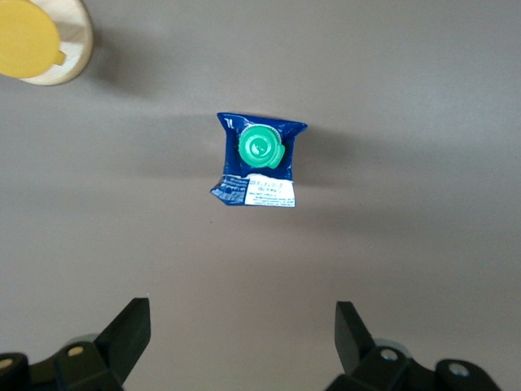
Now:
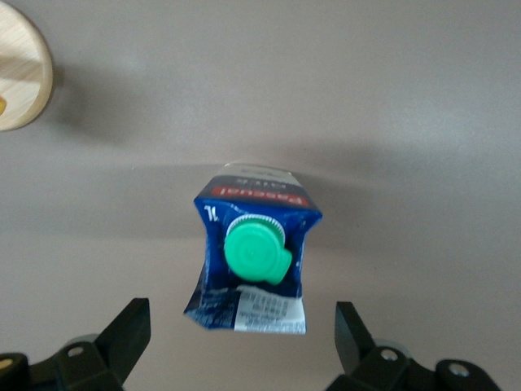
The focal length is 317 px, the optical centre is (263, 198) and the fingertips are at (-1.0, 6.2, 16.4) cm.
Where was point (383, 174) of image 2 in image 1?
[367, 123]
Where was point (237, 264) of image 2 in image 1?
[247, 156]
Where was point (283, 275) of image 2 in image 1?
[279, 161]
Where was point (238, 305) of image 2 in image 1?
[247, 188]
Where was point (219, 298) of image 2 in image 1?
[234, 183]
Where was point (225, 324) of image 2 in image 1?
[239, 200]
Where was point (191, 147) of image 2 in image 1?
[207, 99]
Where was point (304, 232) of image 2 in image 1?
[295, 135]
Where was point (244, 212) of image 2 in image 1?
[252, 122]
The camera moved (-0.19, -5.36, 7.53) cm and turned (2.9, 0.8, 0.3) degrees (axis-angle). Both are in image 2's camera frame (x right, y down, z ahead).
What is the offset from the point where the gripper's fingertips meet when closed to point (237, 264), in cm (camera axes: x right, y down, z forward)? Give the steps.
In image 1: (247, 156)
Lens distortion: small
With the camera's turn undone = (247, 156) rotated by (-2.9, -0.8, -0.3) degrees = (242, 172)
Disparity in y = 172 − 264 = -92 px
Pixels from centre = 172 − 198 = -26 px
Depth = (focal length × move down − pixels from centre × move ahead) / disparity = (317 × (-5.36) − (-26) × 7.53) / (-92) = (-1699.12 − (-195.78)) / (-92) = -1503.34 / (-92) = 16.3 cm
Right of the camera = (x − centre x) × depth / focal length = (237 − 263) × 16.3 / 317 = -1.3 cm
Down from the camera = (y − centre y) × depth / focal length = (264 − 198) × 16.3 / 317 = 3.4 cm
Offset = (right, down, depth) − fingertips = (-1.3, 3.4, 16.3) − (-1.0, 6.2, 16.4) = (-0.3, -2.8, -0.1) cm
Between the fingers? no
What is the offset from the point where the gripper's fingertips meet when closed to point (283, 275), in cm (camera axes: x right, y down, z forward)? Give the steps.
In image 1: (279, 161)
Lens distortion: small
With the camera's turn undone = (279, 161) rotated by (-2.9, -0.8, -0.3) degrees = (274, 177)
Disparity in y = 177 − 275 = -98 px
Pixels from centre = 177 − 198 = -21 px
Depth = (focal length × move down − pixels from centre × move ahead) / disparity = (317 × (-5.36) − (-21) × 7.53) / (-98) = (-1699.12 − (-158.13)) / (-98) = -1540.99 / (-98) = 15.7 cm
Right of the camera = (x − centre x) × depth / focal length = (283 − 263) × 15.7 / 317 = 1.0 cm
Down from the camera = (y − centre y) × depth / focal length = (275 − 198) × 15.7 / 317 = 3.8 cm
Offset = (right, down, depth) − fingertips = (1.0, 3.8, 15.7) − (-1.0, 6.2, 16.4) = (2.0, -2.4, -0.7) cm
Between the fingers? no
